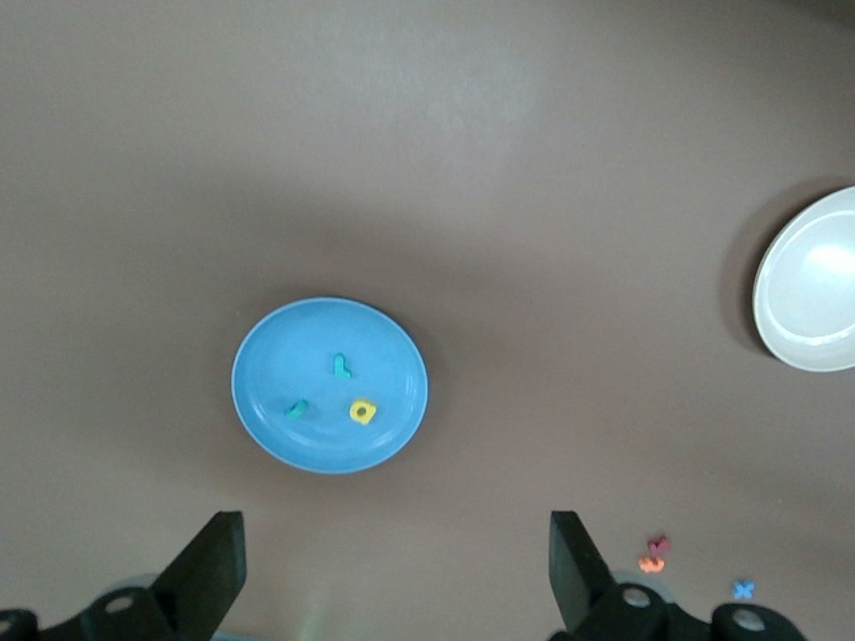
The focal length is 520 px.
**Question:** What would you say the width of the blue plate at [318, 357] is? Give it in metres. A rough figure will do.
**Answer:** About 0.20 m across.

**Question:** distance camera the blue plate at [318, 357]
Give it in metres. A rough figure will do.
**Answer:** It's about 0.54 m away.

